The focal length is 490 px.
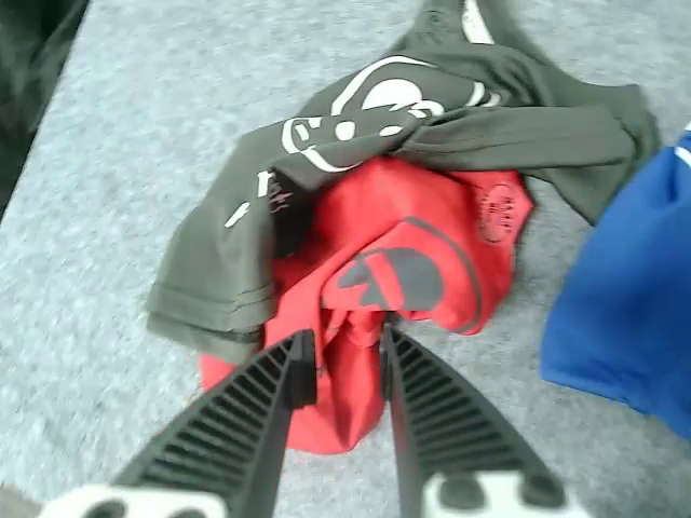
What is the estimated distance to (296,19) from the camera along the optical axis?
370 millimetres

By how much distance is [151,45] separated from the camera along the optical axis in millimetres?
406

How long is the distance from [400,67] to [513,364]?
0.189m

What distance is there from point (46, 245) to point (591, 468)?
407 millimetres

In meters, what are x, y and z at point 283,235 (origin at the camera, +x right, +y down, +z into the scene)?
(-0.039, -0.016, 0.315)

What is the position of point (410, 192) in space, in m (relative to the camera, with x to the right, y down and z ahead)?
(0.035, -0.036, 0.258)

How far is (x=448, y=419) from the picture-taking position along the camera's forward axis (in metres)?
0.094

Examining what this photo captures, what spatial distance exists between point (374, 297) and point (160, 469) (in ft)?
0.510

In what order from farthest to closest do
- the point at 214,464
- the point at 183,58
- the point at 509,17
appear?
the point at 183,58 → the point at 509,17 → the point at 214,464

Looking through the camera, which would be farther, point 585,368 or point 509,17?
point 509,17

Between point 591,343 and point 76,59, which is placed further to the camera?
point 76,59

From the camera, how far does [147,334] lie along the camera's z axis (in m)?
0.348

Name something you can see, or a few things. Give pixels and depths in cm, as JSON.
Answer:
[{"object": "olive shirt", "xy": [432, 120], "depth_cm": 26.2}, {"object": "red shirt", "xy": [432, 243], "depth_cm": 23.6}]

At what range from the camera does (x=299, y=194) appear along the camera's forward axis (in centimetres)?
28.1

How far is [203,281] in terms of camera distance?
11.45 inches

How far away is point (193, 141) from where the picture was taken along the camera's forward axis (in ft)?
1.219

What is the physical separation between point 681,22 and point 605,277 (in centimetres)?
17.4

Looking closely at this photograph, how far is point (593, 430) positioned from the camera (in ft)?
0.838
